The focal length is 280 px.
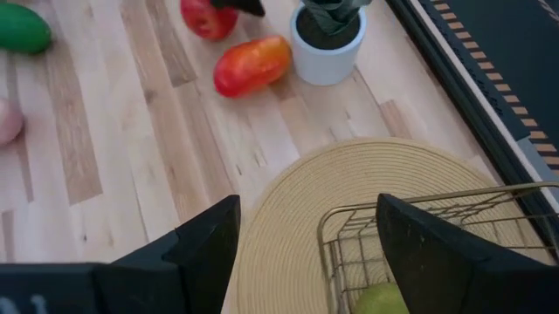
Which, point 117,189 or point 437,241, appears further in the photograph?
point 117,189

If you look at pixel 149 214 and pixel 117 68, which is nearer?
pixel 149 214

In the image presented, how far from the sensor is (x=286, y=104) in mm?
406

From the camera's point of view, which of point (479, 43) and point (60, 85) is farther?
point (479, 43)

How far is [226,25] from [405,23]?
26.9 centimetres

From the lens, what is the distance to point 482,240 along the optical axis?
0.069 metres

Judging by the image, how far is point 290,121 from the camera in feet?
1.304

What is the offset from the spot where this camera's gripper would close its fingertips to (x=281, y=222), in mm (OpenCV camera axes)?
(-13, 63, 250)

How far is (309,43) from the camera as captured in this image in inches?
13.81

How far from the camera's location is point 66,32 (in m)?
0.457

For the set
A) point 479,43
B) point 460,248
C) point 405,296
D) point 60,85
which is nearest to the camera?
point 460,248

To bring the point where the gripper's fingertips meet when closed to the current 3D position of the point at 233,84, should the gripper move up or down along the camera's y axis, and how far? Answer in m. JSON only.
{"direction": "up", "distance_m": 0.113}

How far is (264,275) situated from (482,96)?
1.246 feet

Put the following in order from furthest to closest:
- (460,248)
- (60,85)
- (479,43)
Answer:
(479,43)
(60,85)
(460,248)

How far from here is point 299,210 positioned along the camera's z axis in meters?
0.362

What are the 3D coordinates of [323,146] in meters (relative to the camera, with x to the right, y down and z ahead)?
(0.054, -0.016, 0.386)

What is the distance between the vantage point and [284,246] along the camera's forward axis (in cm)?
35.0

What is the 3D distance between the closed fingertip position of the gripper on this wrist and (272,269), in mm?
262

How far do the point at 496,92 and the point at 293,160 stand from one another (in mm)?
652

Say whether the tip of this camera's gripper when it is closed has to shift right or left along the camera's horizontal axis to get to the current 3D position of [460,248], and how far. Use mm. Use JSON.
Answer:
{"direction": "right", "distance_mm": 30}

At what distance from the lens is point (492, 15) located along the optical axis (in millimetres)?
1438

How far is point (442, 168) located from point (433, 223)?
33.6cm

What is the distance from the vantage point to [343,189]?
0.367 metres

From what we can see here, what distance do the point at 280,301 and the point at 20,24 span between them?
1.710 feet

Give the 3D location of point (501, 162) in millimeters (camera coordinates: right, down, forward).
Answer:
(281, 6, 362)

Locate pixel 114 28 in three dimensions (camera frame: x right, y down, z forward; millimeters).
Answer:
(-273, -210, 456)

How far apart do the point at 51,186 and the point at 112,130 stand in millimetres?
107
